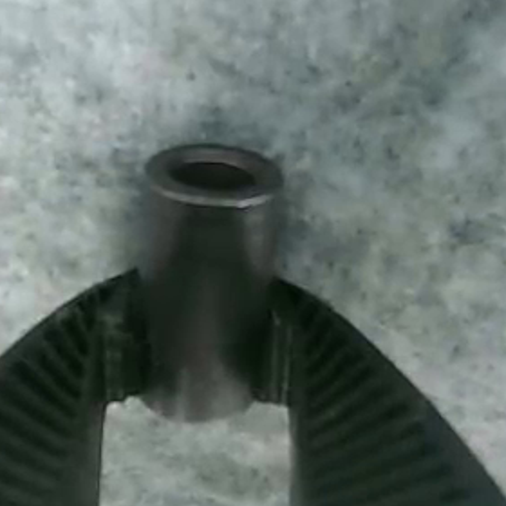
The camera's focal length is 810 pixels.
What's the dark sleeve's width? approx. 1.7 cm
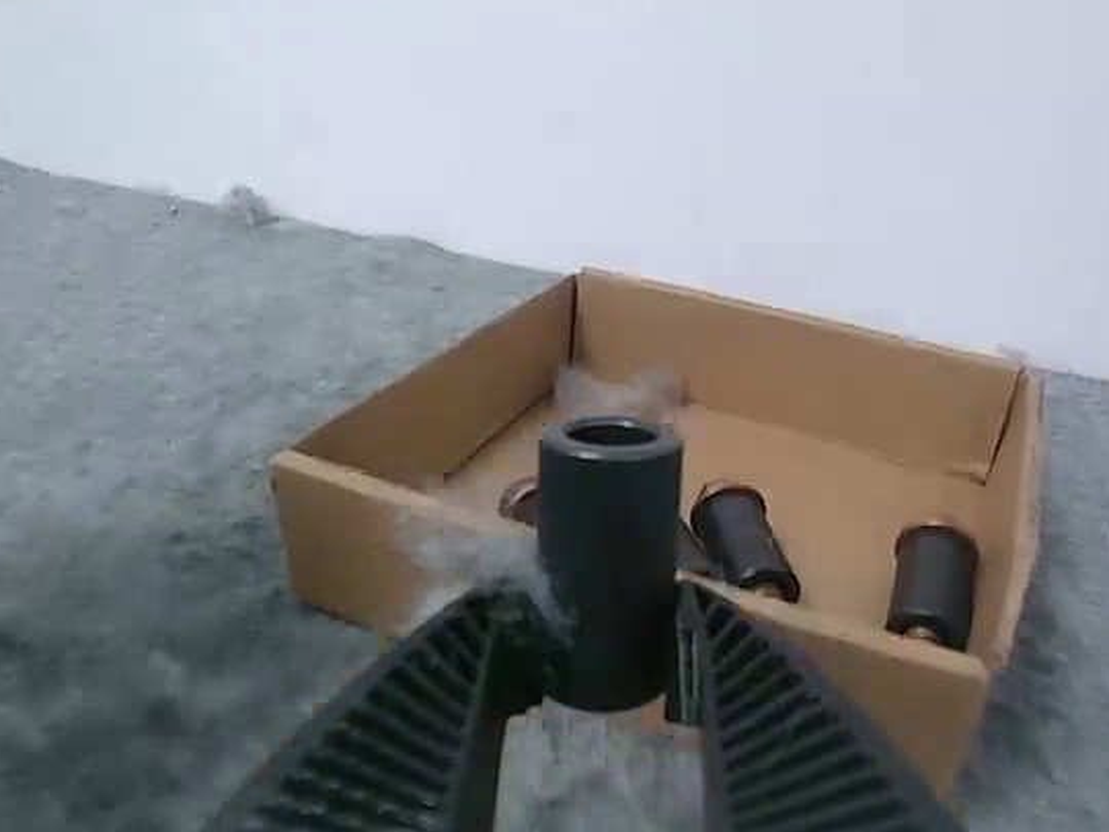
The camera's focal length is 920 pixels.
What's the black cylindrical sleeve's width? approx. 1.7 cm
